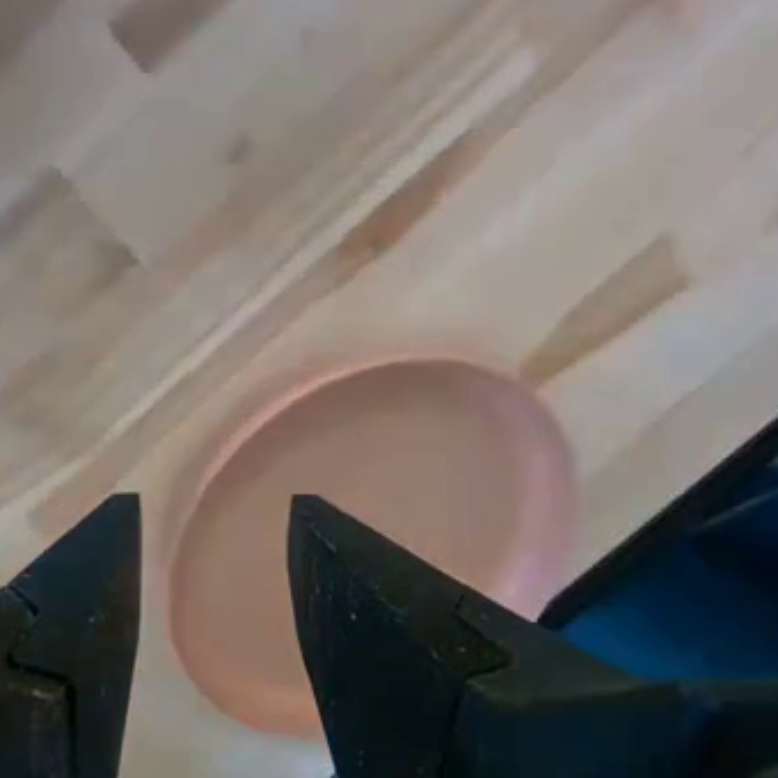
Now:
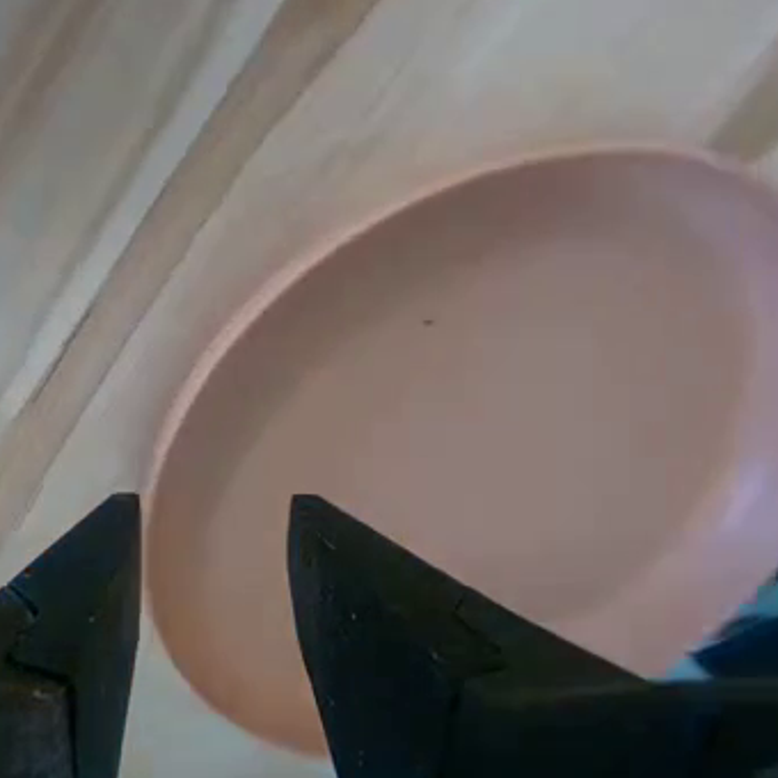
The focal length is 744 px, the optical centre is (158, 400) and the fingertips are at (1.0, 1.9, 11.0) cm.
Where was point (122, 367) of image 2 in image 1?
[187, 422]
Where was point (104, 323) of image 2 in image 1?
[188, 391]
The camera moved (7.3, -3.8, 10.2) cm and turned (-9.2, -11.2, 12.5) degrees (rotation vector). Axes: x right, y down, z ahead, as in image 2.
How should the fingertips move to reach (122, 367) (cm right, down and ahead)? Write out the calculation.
Same point in image 1: (187, 422)
Lens distortion: small
With the camera's turn undone = (187, 422) rotated by (9.2, 11.2, -12.5) degrees = (327, 278)
Parallax in x = 327 - 122 = 205 px
Pixels from centre = 327 - 158 = 169 px
Depth = (focal length * move right - pixels from centre * move ahead) / parallax = (744 * 7.3 - 169 * 10.2) / 205 = (5431.2 - 1723.8) / 205 = 3707.4 / 205 = 18.1 cm
Right of the camera = (x - centre x) * depth / focal length = (122 - 158) * 18.1 / 744 = -0.9 cm
Down from the camera = (y - centre y) * depth / focal length = (367 - 400) * 18.1 / 744 = -0.8 cm
Offset = (right, down, depth) - fingertips = (-0.9, -0.8, 18.1) - (1.0, 1.9, 11.0) = (-1.9, -2.7, 7.1) cm
Between the fingers? no
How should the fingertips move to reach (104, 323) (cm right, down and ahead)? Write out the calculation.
Same point in image 1: (188, 391)
Lens distortion: small
With the camera's turn undone = (188, 391) rotated by (9.2, 11.2, -12.5) degrees = (321, 246)
Parallax in x = 321 - 104 = 217 px
Pixels from centre = 321 - 158 = 163 px
Depth = (focal length * move right - pixels from centre * move ahead) / parallax = (744 * 7.3 - 163 * 10.2) / 217 = (5431.2 - 1662.6) / 217 = 3768.6 / 217 = 17.4 cm
Right of the camera = (x - centre x) * depth / focal length = (104 - 158) * 17.4 / 744 = -1.3 cm
Down from the camera = (y - centre y) * depth / focal length = (323 - 400) * 17.4 / 744 = -1.8 cm
Offset = (right, down, depth) - fingertips = (-1.3, -1.8, 17.4) - (1.0, 1.9, 11.0) = (-2.3, -3.7, 6.4) cm
Between the fingers? no
